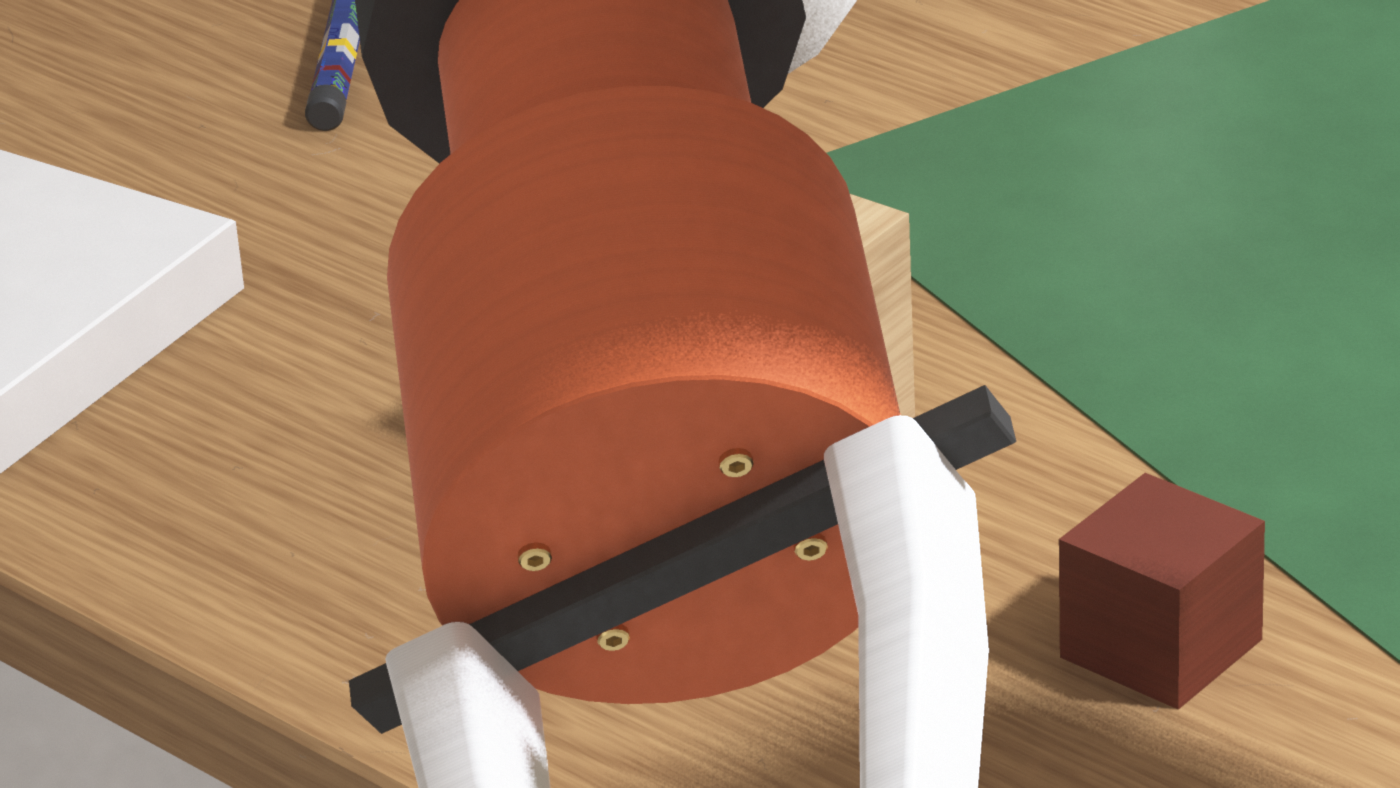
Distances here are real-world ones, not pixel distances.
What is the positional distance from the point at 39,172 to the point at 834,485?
0.582 meters

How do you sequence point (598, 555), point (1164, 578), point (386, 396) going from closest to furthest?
point (598, 555) → point (1164, 578) → point (386, 396)

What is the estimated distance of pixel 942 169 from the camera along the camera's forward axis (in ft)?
3.902

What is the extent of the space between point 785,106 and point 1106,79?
9.0 cm

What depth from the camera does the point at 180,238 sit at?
3.735 feet

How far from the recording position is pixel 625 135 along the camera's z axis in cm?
65.8

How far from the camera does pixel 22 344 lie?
3.605 feet

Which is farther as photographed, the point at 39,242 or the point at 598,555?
the point at 39,242

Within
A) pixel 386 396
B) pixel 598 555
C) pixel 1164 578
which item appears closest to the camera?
pixel 598 555

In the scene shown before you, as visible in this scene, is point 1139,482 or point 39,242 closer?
point 1139,482

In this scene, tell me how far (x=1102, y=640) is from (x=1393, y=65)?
294mm

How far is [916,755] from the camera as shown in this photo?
1.955 feet

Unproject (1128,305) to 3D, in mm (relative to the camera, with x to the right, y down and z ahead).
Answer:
(109, -23, 1127)

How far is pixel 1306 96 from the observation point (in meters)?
1.212

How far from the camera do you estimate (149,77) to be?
1.258 metres

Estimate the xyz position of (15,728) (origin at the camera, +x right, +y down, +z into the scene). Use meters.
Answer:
(-0.337, 0.165, 2.171)

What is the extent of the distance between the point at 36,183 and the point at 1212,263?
0.310 meters

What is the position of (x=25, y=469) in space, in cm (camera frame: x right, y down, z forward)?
(-16.7, 1.9, 109.1)

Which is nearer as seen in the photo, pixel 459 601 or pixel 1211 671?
pixel 459 601

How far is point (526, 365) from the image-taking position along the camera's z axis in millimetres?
634

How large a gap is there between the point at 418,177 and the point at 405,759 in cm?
26.0

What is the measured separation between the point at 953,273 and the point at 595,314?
0.516 metres

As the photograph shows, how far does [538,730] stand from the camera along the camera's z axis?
0.656m
